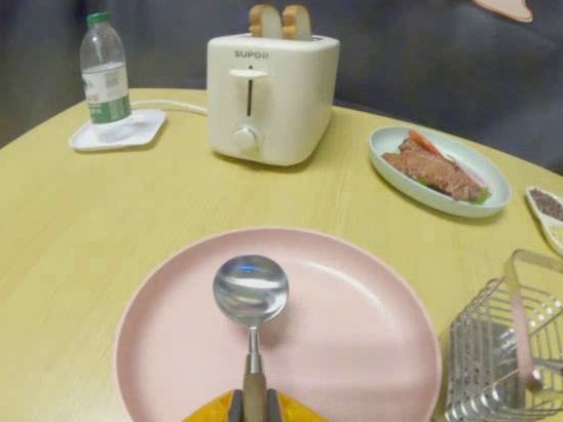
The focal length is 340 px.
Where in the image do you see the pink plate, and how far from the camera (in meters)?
[357, 332], 0.220 meters

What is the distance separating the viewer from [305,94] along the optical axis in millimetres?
341

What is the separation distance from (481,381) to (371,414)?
0.072 m

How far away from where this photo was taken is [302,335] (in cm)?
21.7

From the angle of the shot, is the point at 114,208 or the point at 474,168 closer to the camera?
the point at 114,208

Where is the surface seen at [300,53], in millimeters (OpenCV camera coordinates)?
(21, -185, 307)

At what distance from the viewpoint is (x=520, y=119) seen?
553 millimetres

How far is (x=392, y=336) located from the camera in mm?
213

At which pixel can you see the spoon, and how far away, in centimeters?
[251, 291], 19.5 centimeters

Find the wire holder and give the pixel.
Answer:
(505,362)

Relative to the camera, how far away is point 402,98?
0.639m

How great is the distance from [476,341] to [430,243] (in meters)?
0.156

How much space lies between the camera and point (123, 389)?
0.151 meters

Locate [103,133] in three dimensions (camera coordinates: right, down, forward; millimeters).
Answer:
(-263, -144, 447)

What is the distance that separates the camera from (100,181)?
1.234 ft

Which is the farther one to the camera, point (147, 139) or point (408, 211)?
point (147, 139)

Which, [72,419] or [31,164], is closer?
[72,419]

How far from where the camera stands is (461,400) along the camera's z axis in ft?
0.494

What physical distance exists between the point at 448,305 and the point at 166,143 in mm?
419

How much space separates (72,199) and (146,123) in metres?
0.218
